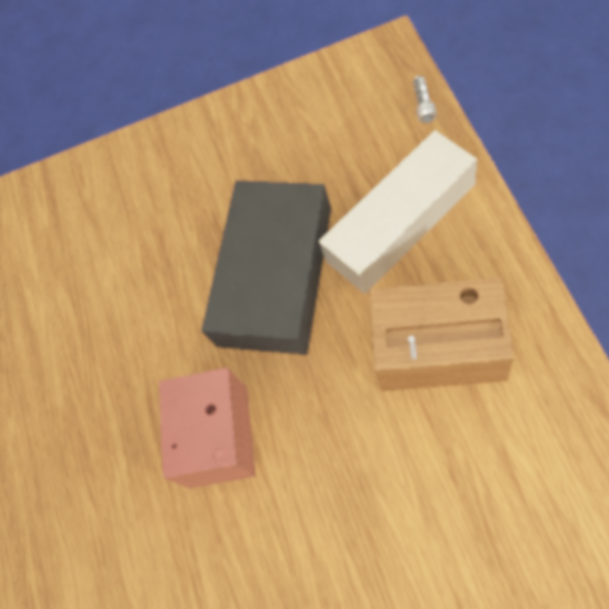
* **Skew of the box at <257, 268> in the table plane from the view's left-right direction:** 81°
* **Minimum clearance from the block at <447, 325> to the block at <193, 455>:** 148 mm
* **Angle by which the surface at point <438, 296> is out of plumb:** 90°
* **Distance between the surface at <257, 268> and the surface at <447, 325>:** 222 mm
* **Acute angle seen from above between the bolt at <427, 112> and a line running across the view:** 83°
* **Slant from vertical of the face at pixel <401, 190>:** 90°
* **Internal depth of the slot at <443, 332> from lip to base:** 10 mm
